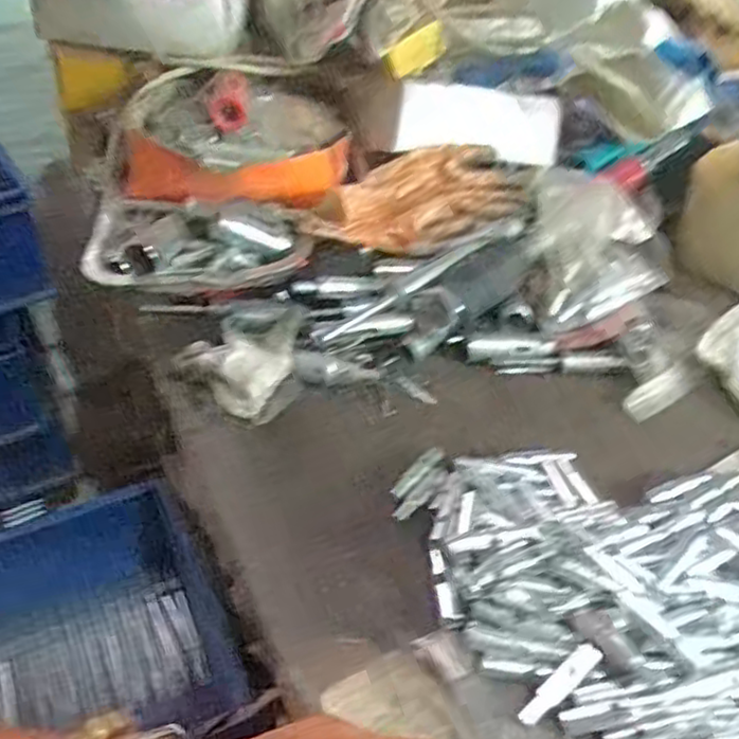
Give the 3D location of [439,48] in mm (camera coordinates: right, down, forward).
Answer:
(64, -291, 666)

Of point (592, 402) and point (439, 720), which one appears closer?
point (439, 720)

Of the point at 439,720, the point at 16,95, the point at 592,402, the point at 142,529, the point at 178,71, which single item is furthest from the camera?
the point at 16,95

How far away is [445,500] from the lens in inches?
18.43

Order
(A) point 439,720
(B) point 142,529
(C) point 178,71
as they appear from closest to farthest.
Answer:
1. (A) point 439,720
2. (C) point 178,71
3. (B) point 142,529

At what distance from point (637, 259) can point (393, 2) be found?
29.7 cm

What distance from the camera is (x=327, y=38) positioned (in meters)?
0.642

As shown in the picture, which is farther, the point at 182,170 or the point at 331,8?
the point at 331,8

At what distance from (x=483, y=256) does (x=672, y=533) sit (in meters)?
0.267

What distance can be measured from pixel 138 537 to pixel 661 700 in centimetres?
50.6

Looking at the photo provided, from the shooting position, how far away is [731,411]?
0.558 m

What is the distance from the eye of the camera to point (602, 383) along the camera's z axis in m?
0.580

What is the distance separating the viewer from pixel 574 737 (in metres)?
0.364

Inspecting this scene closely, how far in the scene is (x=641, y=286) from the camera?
23.60 inches

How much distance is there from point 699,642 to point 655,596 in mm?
30

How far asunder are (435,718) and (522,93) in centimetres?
54.7

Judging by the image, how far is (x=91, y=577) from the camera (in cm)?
70.6

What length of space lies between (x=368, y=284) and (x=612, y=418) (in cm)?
21.7

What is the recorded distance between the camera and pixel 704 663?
14.93 inches

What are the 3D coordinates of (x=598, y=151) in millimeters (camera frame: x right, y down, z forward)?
(224, -213, 718)

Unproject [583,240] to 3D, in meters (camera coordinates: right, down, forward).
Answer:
(0.180, -0.108, 0.616)

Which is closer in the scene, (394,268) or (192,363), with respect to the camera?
(192,363)

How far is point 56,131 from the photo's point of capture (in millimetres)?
1004
